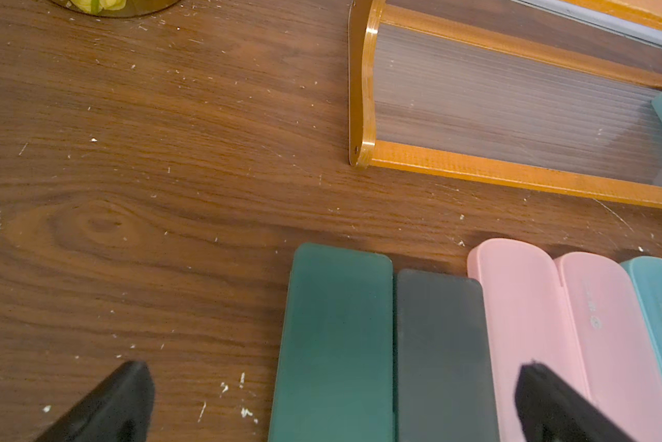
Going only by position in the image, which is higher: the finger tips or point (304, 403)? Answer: the finger tips
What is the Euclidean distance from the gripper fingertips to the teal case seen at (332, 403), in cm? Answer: 13.6 cm
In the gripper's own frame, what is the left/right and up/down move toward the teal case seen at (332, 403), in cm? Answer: left: 0.8 cm; down: 11.9 cm
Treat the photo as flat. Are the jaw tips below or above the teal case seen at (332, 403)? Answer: above
